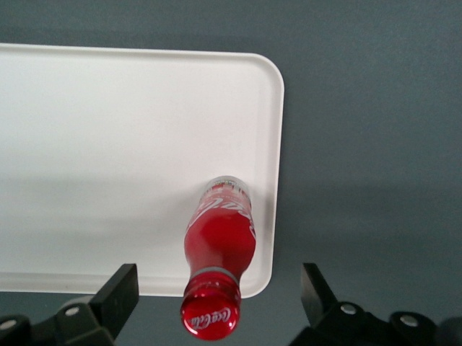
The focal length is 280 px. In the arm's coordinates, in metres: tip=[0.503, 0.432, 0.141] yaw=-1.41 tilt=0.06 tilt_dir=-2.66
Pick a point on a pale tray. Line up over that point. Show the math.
Pale tray: pixel (109, 144)
Spot straight below the gripper: (217, 268)
Offset right in the image ≈ -0.119 m
Offset up in the image ≈ 0.058 m
Image right, in the arm's axes = (cos(yaw), sin(yaw)) = (cos(-1.41), sin(-1.41)) = (0.160, -0.987)
Image up, in the arm's axes = (-sin(yaw), cos(yaw)) = (0.987, 0.160)
Move = offset right · image right + offset up · image up = -0.119 · (0.160, -0.987) + 0.058 · (0.987, 0.160) = (0.038, 0.127) m
Goal = tip + move = (0.503, 0.432) + (0.038, 0.127) = (0.541, 0.559) m
Distance to move = √(0.038² + 0.127²) = 0.133 m
Already lined up (within 0.02 m)? 0.133 ≥ 0.02, so no
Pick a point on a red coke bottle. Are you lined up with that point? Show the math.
Red coke bottle: pixel (220, 233)
Spot straight below the gripper: (217, 268)
Offset right in the image ≈ 0.002 m
Offset up in the image ≈ 0.010 m
Image right, in the arm's axes = (cos(yaw), sin(yaw)) = (cos(-1.41), sin(-1.41)) = (0.160, -0.987)
Image up, in the arm's axes = (-sin(yaw), cos(yaw)) = (0.987, 0.160)
Move = offset right · image right + offset up · image up = 0.002 · (0.160, -0.987) + 0.010 · (0.987, 0.160) = (0.010, 0.000) m
Goal = tip + move = (0.503, 0.432) + (0.010, 0.000) = (0.513, 0.432) m
Distance to move = √(0.010² + 0.000²) = 0.010 m
Lined up (within 0.02 m)? 0.010 < 0.02, so yes
